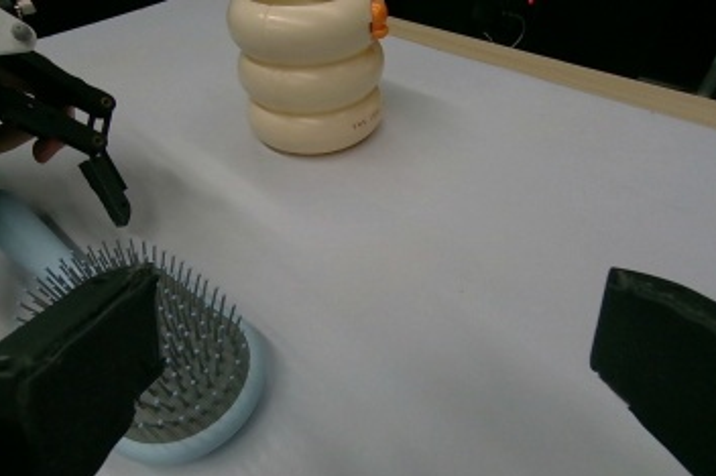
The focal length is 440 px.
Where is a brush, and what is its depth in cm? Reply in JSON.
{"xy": [196, 405], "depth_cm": 17.2}
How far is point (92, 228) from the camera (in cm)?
28.2
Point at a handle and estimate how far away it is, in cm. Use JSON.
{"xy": [3, 218], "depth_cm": 25.4}
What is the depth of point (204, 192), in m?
0.30
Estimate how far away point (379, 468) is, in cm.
16.8
